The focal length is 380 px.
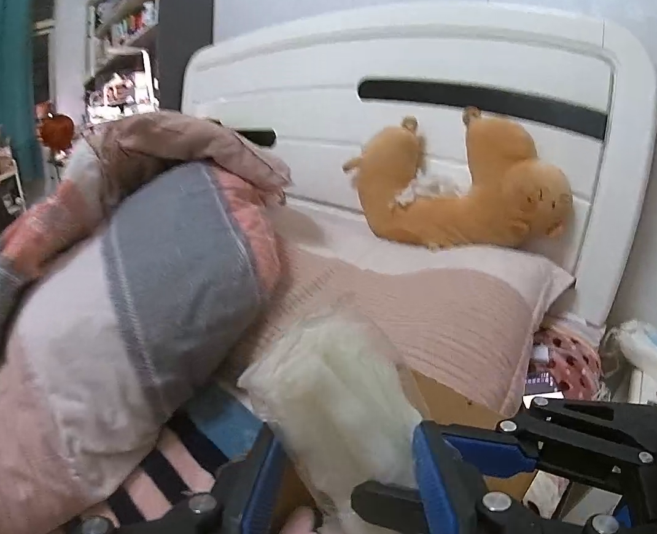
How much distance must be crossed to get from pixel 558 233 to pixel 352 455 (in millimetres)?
580

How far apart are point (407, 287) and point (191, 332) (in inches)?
12.46

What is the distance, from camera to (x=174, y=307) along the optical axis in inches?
16.43

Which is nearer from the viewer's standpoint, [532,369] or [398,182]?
[532,369]

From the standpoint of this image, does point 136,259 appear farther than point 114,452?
Yes

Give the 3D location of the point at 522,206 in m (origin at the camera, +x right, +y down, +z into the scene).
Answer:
(0.306, -0.107, 0.543)

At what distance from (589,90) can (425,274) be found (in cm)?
45.1

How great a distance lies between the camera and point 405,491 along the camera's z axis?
10.1cm

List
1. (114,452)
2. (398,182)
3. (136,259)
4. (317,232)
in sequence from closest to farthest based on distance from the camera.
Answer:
1. (114,452)
2. (136,259)
3. (398,182)
4. (317,232)

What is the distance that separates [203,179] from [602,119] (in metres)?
0.68

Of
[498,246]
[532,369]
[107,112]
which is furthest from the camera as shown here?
[107,112]

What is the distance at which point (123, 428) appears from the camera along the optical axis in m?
0.35

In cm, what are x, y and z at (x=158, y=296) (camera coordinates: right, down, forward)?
(-20.2, 2.9, 41.6)

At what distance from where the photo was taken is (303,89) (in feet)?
3.04

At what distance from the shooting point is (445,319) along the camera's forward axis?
454 millimetres

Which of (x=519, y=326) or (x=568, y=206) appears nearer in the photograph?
(x=519, y=326)

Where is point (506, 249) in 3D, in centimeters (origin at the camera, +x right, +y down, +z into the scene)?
(29.2, -3.7, 57.7)

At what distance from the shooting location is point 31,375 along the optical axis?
12.77 inches

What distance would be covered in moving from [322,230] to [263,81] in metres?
0.56

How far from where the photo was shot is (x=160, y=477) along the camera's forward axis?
36.0cm

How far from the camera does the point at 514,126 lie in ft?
1.80

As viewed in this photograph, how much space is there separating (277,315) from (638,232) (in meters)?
0.67

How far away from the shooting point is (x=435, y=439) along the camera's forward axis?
10.0 cm
